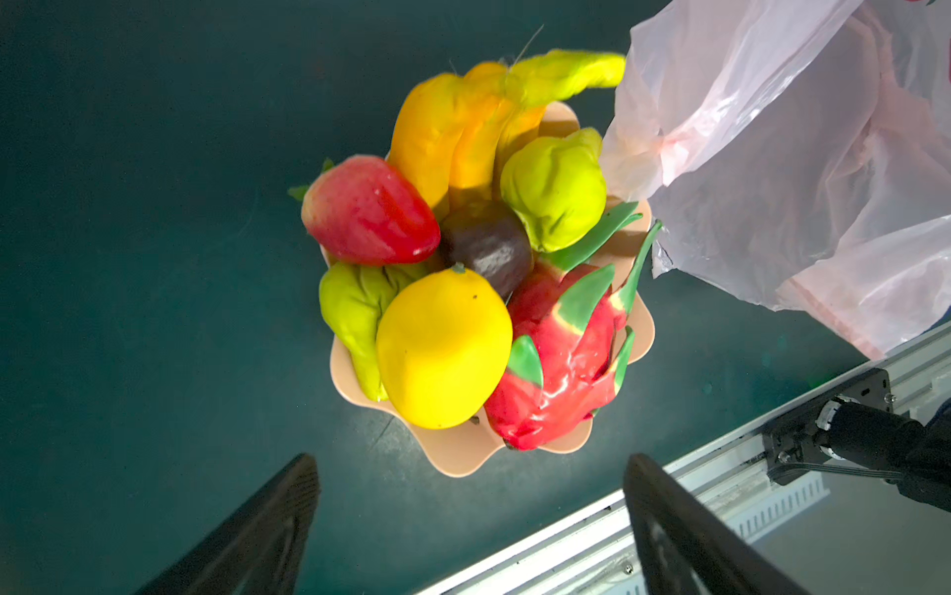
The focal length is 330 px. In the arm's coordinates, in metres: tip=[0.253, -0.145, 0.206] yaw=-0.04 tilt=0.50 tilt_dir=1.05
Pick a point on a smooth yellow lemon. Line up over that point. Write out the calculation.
Smooth yellow lemon: pixel (442, 350)
Where the gripper would land: (438, 401)
Error right in the picture: about 0.001 m
Error up in the picture: about 0.023 m
Picture right, in the arm's axes = (cos(yaw), sin(yaw)) = (cos(-0.04), sin(-0.04)) = (0.999, -0.040)
Picture up, in the arm's axes = (-sin(yaw), cos(yaw)) = (0.040, 0.999)
Move = error right * picture right + error up * picture up = 0.001 * (0.999, -0.040) + 0.023 * (0.040, 0.999) = (0.002, 0.023) m
New position = tip + move = (0.253, -0.145) + (0.002, 0.023) = (0.255, -0.122) m
Length of the move = sqrt(0.002^2 + 0.023^2) = 0.023 m
Lined up already (within 0.02 m)? 0.023 >= 0.02, so no
